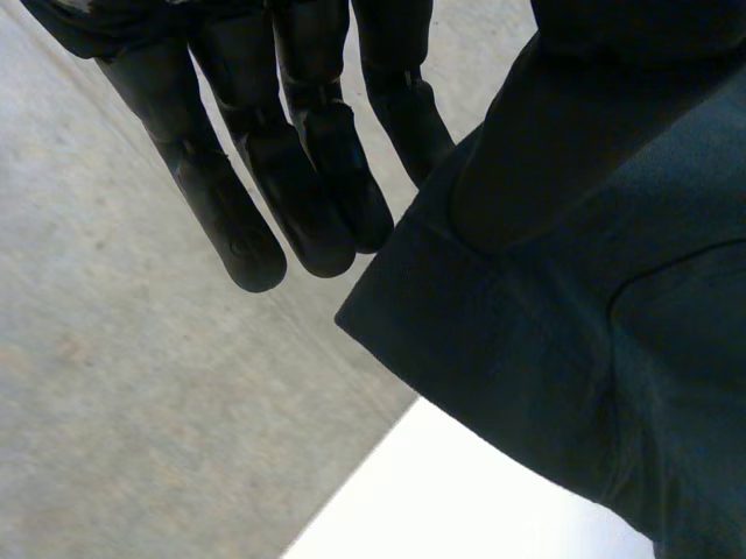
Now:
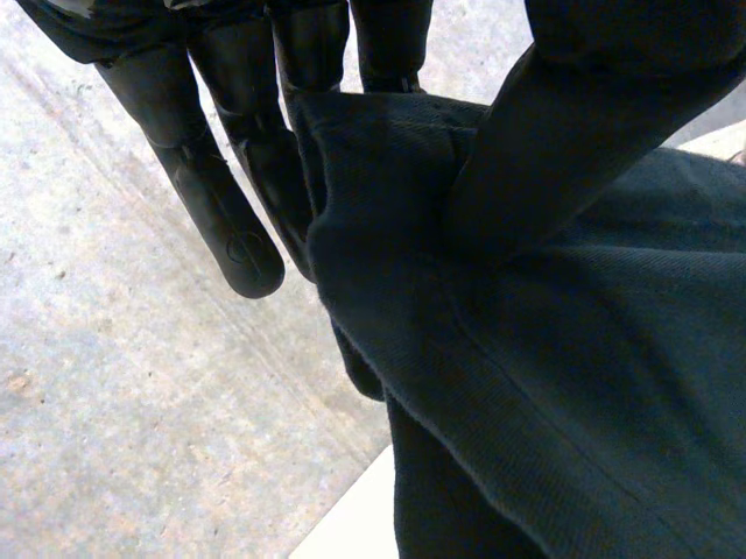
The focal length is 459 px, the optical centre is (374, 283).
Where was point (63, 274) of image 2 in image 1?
[101, 244]
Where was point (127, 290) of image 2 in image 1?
[161, 259]
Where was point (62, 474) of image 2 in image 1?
[110, 432]
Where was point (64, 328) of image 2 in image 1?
[105, 296]
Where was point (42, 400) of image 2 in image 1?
[88, 363]
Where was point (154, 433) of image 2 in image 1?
[193, 394]
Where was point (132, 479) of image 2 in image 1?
[174, 436]
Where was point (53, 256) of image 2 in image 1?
[91, 227]
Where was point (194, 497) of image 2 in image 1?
[232, 453]
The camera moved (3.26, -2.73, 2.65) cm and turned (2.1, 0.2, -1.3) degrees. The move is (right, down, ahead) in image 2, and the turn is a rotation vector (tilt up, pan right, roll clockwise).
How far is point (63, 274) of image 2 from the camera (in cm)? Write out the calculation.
Same point in image 1: (101, 244)
Lens distortion: small
Corrected for the turn = (101, 244) rotated by (-2.1, -0.2, 1.3) degrees = (100, 255)
Disparity in x = 100 − 63 = 37 px
Pixels from centre = 100 − 374 = -274 px
Depth = (focal length × move right − pixels from centre × move ahead) ÷ disparity = (459 × 3.26 − (-274) × 2.65) ÷ 37 = (1496.34 − (-726.1)) ÷ 37 = 2222.44 ÷ 37 = 60.1 cm
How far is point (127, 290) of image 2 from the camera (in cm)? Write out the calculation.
Same point in image 1: (161, 259)
Lens distortion: small
Corrected for the turn = (161, 259) rotated by (-2.1, -0.2, 1.3) degrees = (160, 271)
Disparity in x = 160 − 127 = 33 px
Pixels from centre = 160 − 374 = -214 px
Depth = (focal length × move right − pixels from centre × move ahead) ÷ disparity = (459 × 3.26 − (-214) × 2.65) ÷ 33 = (1496.34 − (-567.1)) ÷ 33 = 2063.44 ÷ 33 = 62.5 cm
